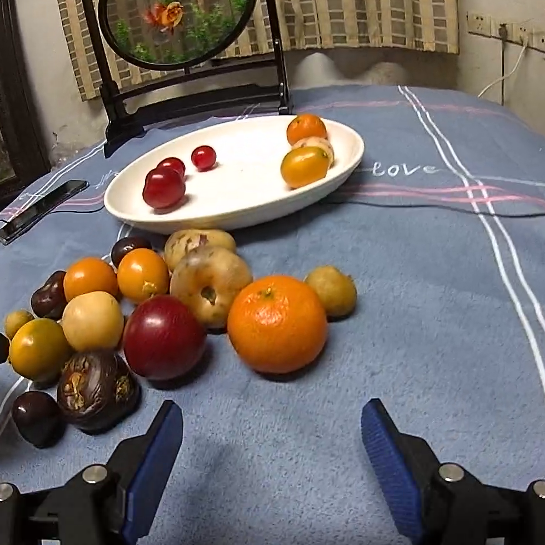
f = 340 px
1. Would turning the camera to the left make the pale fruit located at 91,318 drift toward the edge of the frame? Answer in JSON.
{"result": "no"}
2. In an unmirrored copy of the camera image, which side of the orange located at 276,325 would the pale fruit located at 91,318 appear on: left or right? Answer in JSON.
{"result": "left"}
